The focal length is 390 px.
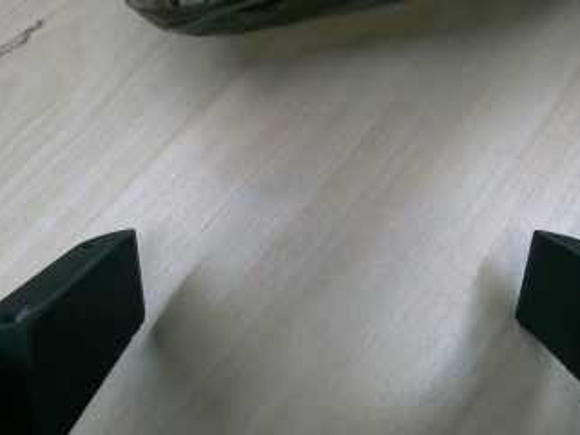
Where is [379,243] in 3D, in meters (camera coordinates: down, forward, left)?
(0.007, 0.106, -0.024)

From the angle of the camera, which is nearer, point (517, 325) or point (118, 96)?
point (517, 325)

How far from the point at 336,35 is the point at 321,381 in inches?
4.22

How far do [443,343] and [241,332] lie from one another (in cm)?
5.0

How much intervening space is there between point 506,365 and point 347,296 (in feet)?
0.135

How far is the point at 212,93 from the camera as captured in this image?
12.6 cm

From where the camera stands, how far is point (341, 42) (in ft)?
0.426

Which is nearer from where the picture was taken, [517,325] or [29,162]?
[517,325]

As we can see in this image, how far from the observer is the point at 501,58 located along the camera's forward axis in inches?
4.86

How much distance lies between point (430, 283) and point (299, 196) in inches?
1.66

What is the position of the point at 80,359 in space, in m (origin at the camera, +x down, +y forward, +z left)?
(0.023, 0.064, 0.034)

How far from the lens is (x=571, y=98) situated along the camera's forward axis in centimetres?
11.7

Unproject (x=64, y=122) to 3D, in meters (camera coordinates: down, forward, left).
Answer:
(-0.030, 0.126, 0.072)

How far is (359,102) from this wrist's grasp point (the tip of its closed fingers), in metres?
0.045

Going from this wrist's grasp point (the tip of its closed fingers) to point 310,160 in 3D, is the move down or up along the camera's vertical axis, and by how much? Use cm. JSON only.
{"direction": "up", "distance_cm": 2.4}

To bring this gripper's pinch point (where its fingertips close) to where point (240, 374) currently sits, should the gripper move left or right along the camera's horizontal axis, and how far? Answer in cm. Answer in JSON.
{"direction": "left", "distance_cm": 2.3}

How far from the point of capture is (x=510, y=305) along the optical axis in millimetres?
98

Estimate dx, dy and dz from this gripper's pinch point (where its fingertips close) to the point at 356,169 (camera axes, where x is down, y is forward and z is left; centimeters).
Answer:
(-2.1, 0.0, -0.8)

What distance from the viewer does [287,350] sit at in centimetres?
9.8

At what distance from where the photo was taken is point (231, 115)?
12.3 centimetres

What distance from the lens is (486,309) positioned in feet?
0.322

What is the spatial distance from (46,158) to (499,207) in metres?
0.135

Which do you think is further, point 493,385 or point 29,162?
point 29,162

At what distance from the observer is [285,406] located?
0.308 feet

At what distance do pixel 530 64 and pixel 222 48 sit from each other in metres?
0.099
